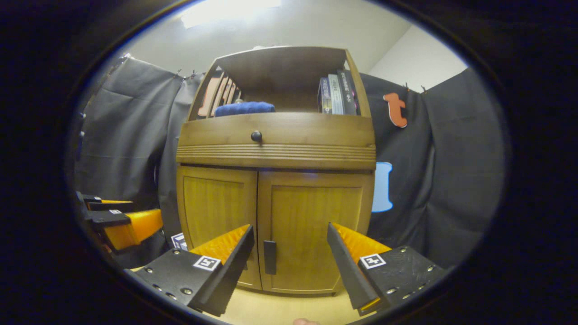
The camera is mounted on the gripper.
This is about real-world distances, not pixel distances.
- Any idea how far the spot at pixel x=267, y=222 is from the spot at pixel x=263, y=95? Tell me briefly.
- They're about 31.3 inches apart.
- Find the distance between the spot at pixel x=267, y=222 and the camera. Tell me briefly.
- Somewhere near 12.8 inches.
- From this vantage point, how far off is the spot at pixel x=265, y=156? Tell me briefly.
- The depth is 13.0 inches.
